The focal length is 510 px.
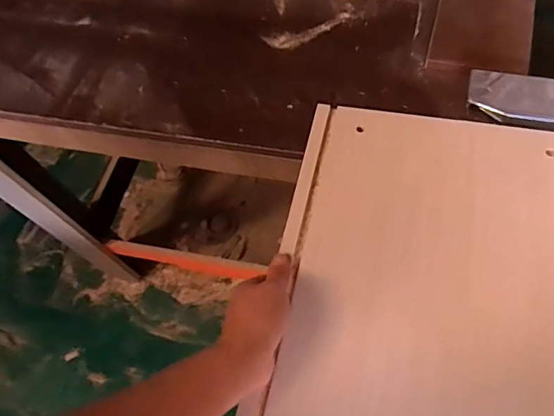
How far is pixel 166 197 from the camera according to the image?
5.486 ft

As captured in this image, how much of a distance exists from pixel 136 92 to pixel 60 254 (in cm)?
104.8

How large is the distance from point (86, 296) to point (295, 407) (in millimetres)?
1221

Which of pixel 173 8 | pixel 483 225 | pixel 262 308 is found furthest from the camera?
pixel 173 8

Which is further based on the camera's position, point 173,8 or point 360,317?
point 173,8

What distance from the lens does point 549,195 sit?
56.0 centimetres

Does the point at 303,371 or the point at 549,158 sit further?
the point at 549,158

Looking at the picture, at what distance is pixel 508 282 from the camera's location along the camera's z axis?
521 mm

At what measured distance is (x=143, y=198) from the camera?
168.5 centimetres

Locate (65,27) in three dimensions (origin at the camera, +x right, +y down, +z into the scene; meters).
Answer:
(-0.324, -0.283, 0.837)

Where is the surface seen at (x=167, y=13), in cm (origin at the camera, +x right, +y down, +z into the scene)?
(-16.9, -31.2, 83.3)

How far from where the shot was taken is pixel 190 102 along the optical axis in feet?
2.418

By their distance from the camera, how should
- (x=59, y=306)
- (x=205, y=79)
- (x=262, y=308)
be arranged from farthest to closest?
(x=59, y=306), (x=205, y=79), (x=262, y=308)

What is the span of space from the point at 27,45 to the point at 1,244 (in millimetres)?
1014

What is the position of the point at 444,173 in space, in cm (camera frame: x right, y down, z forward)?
(20.5, -4.2, 59.1)

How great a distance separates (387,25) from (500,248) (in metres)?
0.392

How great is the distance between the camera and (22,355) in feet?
5.072

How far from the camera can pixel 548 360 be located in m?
0.482

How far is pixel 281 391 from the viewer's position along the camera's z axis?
0.511 meters

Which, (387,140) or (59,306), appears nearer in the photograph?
(387,140)

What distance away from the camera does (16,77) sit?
0.803 m

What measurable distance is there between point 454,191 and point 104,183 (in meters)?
1.101

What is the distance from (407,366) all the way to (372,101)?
0.358 m
